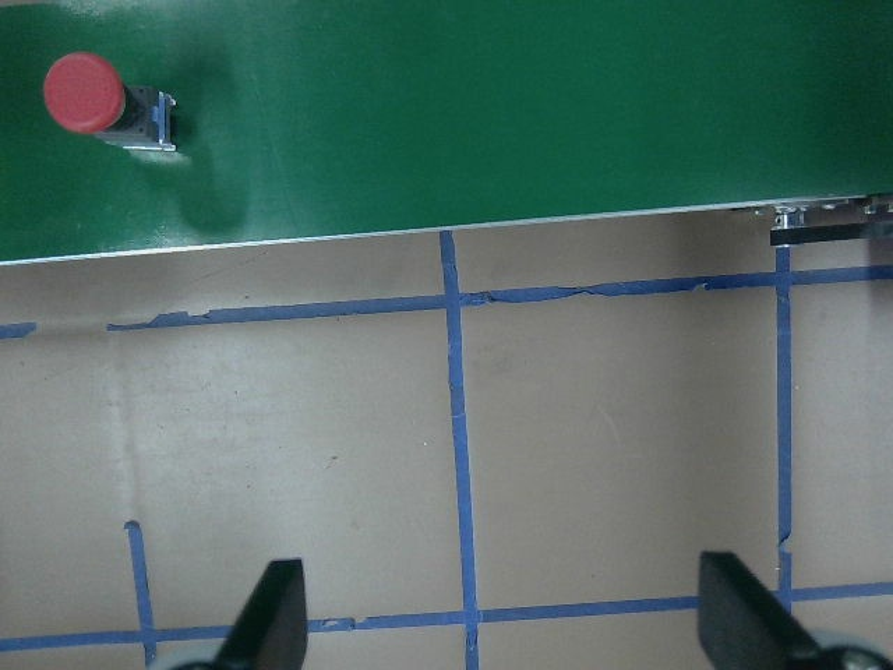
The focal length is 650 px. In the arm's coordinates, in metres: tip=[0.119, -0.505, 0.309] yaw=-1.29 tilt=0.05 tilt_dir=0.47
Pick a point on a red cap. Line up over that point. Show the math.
Red cap: pixel (81, 84)
Where the gripper would land: (472, 397)
Error right in the picture ≈ -0.182 m
Error up in the picture ≈ 0.173 m
Picture right, in the arm's axes = (cos(yaw), sin(yaw)) = (cos(-1.29), sin(-1.29)) = (0.277, -0.961)
Picture up, in the arm's axes = (-sin(yaw), cos(yaw)) = (0.961, 0.277)
Move = error right · picture right + error up · picture up = -0.182 · (0.277, -0.961) + 0.173 · (0.961, 0.277) = (0.116, 0.223) m
Target = tip + move = (0.119, -0.505) + (0.116, 0.223) = (0.235, -0.282) m
Length of the move = √(0.116² + 0.223²) = 0.251 m
Lined up already (within 0.02 m)? 0.251 ≥ 0.02, so no
